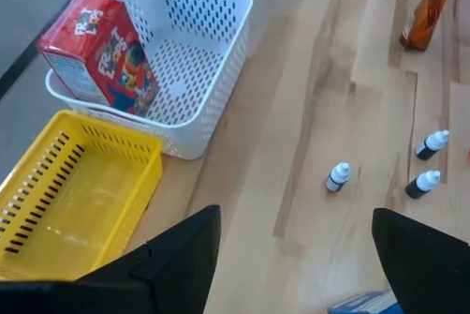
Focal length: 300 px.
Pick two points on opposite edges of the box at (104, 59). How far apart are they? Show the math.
Real size: about 7.8 cm
Edge pixels: (67, 87), (137, 35)
Apparent size = sqrt((137 - 67)^2 + (87 - 35)^2) = 87 px
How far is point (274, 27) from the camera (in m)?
0.43
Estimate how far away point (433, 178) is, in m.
0.30
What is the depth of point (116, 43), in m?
0.26
